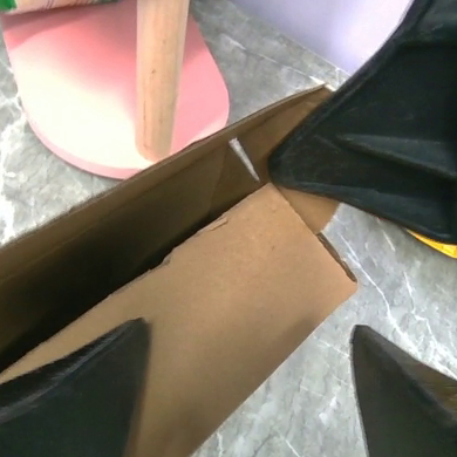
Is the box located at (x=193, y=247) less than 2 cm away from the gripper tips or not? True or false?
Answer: false
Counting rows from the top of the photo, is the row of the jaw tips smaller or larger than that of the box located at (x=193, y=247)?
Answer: larger
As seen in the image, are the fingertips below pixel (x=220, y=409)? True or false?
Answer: false
